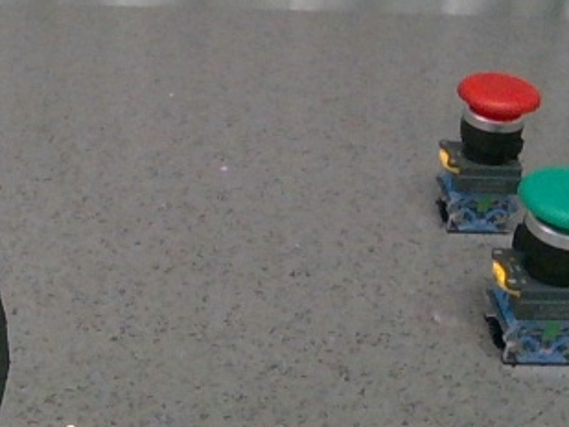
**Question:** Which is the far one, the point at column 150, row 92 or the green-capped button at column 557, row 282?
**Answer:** the point at column 150, row 92

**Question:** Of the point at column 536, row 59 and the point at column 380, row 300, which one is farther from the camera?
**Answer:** the point at column 536, row 59

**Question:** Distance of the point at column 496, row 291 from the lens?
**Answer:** 31.6 cm

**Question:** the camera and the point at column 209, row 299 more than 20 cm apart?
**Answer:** yes

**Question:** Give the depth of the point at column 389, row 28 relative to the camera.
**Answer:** 63.9 cm

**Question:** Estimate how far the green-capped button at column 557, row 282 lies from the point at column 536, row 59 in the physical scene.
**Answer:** 35.4 cm

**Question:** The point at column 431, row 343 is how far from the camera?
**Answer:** 32.1 cm

